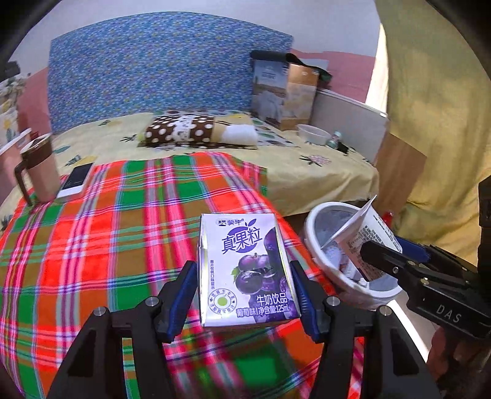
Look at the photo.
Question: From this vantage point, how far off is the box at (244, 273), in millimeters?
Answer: 96 millimeters

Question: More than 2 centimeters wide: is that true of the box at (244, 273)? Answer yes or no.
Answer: yes

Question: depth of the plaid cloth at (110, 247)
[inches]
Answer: 8.3 inches

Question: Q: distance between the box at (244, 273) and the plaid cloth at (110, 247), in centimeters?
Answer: 21.8 centimeters

